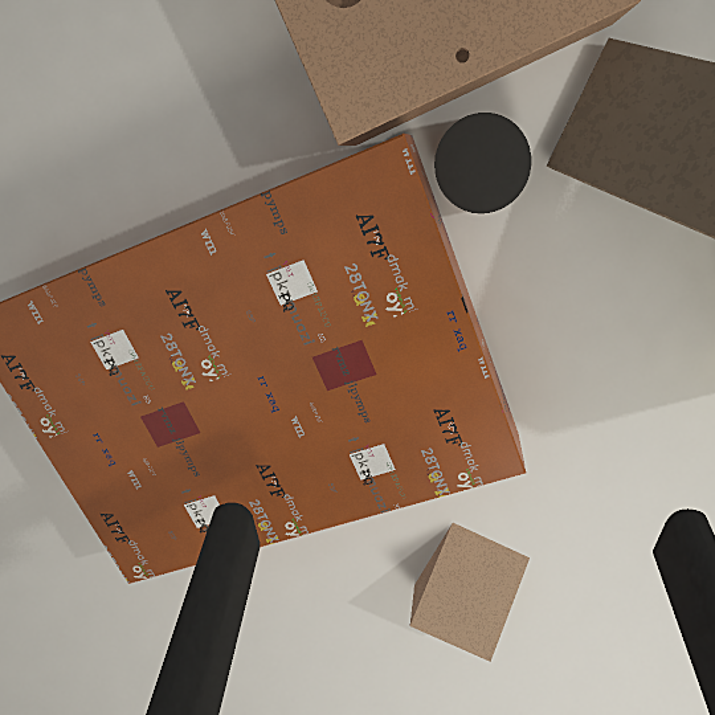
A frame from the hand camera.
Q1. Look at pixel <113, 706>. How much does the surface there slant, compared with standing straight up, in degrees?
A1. approx. 90°

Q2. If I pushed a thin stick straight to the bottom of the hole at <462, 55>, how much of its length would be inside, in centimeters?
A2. approx. 0.4 cm

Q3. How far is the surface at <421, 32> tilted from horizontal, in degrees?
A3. approx. 0°

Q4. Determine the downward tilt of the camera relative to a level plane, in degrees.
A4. approx. 68°

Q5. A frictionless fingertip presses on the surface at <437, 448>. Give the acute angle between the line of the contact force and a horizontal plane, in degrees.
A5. approx. 90°

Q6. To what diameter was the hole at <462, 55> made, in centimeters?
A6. approx. 0.5 cm

